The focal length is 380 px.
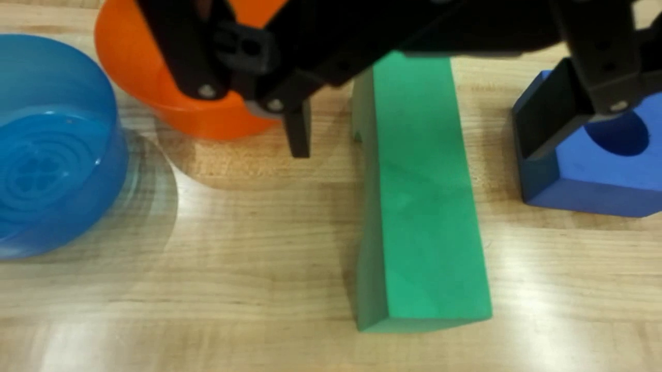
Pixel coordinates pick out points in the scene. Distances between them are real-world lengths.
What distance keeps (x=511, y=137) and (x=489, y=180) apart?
45 millimetres

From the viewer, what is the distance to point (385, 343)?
0.750 feet

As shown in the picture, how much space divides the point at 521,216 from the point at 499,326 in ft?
0.261

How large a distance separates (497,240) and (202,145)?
218 mm

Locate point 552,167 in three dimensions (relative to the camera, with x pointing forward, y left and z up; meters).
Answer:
(0.246, -0.142, 0.013)

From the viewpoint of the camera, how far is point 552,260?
10.27 inches

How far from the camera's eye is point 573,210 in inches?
10.75

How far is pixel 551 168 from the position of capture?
0.807 feet

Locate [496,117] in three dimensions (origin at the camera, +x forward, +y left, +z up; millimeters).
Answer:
(305, -131, 57)

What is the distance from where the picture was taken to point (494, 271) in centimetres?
25.3

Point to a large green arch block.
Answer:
[432,217]

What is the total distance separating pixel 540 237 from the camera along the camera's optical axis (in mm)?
266

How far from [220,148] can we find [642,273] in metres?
0.308

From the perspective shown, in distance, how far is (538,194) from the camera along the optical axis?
0.259m

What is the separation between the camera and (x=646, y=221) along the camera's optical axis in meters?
0.277
